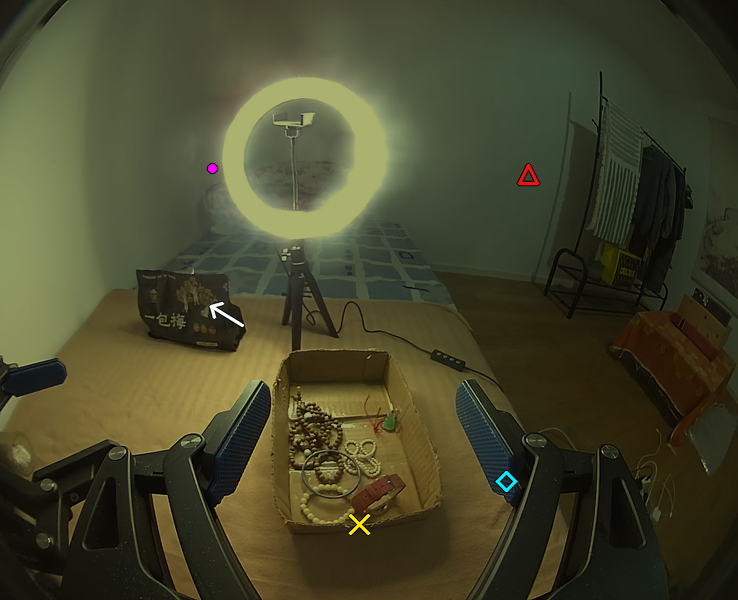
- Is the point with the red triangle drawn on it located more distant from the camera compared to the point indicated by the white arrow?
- Yep
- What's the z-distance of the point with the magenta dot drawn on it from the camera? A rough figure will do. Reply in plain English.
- The estimated depth of the point with the magenta dot drawn on it from the camera is 111 cm.
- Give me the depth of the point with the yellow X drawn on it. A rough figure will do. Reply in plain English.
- From the viewpoint of this photo, the point with the yellow X drawn on it is 20 cm away.
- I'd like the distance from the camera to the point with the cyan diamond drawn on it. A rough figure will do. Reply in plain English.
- From the viewpoint of this photo, the point with the cyan diamond drawn on it is 7 cm away.
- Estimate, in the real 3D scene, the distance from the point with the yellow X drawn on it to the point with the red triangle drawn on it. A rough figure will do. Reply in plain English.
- The distance separating the point with the yellow X drawn on it and the point with the red triangle drawn on it is roughly 202 cm.
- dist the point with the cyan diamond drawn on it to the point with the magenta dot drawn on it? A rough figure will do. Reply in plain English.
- A straight line from the point with the cyan diamond drawn on it to the point with the magenta dot drawn on it would be 148 cm long.
